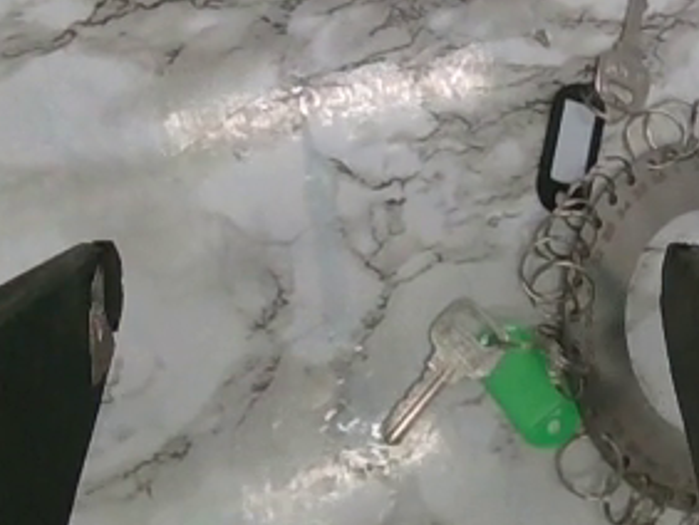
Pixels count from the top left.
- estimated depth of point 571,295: 34.2 cm
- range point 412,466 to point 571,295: 8.1 cm
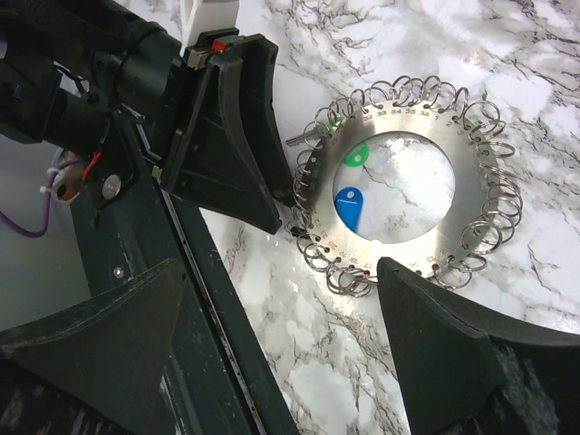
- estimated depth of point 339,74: 30.9 cm
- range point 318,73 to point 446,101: 11.6 cm
